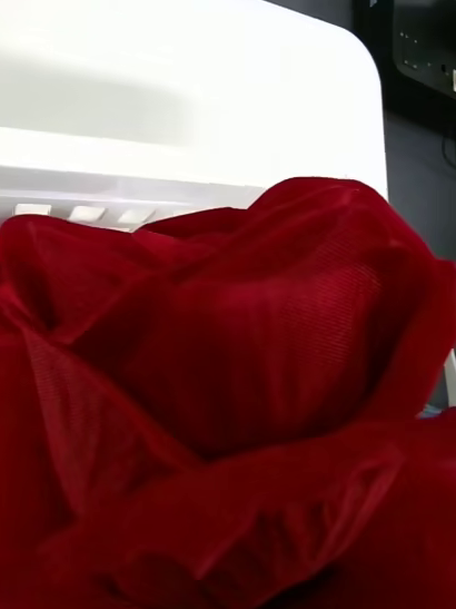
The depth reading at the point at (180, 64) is 12.6 inches.
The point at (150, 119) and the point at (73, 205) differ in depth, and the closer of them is the point at (73, 205).
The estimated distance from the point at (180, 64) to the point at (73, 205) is 7.3 inches.
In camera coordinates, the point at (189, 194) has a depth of 7.9 inches.
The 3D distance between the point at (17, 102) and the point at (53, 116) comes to 0.9 inches.
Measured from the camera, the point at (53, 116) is 10.8 inches away.
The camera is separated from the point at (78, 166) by 6.6 inches.
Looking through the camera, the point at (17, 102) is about 10.4 inches away.
